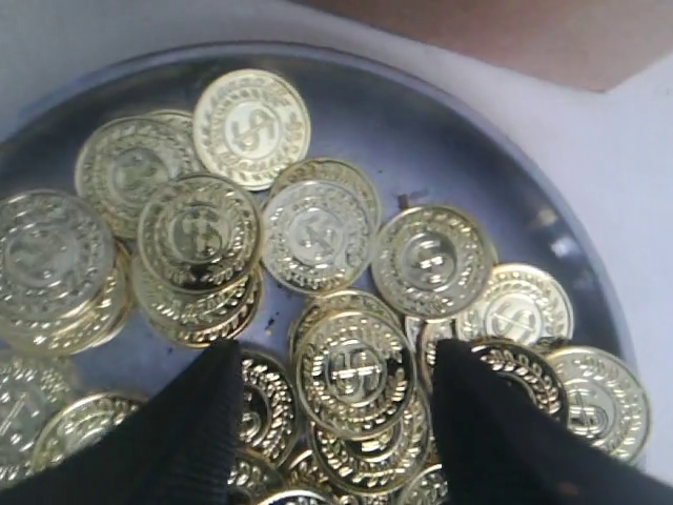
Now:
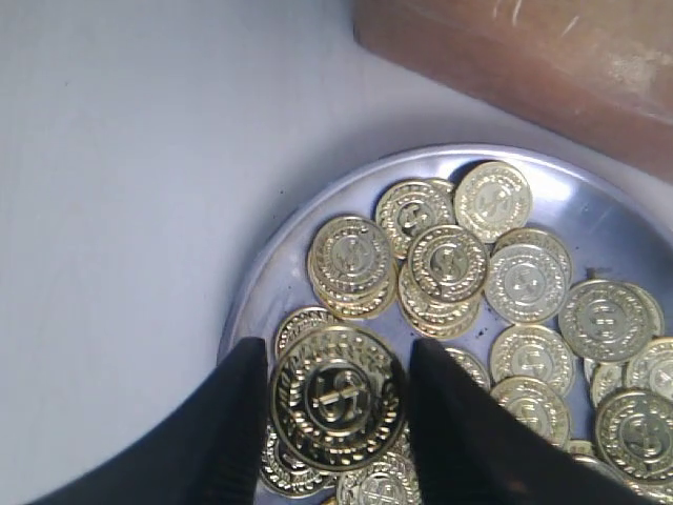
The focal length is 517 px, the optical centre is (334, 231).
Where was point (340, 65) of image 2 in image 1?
out of view
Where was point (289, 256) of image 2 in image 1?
out of view
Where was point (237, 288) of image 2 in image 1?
out of view
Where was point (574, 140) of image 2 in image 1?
[353, 24]
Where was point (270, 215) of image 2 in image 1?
out of view
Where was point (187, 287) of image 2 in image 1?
out of view
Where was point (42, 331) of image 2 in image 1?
out of view
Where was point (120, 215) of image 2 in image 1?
out of view
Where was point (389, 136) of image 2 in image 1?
[85, 58]
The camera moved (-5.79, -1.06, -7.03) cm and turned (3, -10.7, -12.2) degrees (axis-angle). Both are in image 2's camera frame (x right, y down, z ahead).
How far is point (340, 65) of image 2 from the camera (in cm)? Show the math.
In image 1: out of view, so can't triangulate
Estimated depth: about 24.8 cm
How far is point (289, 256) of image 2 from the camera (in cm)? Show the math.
In image 1: out of view, so can't triangulate
Estimated depth: about 22.1 cm
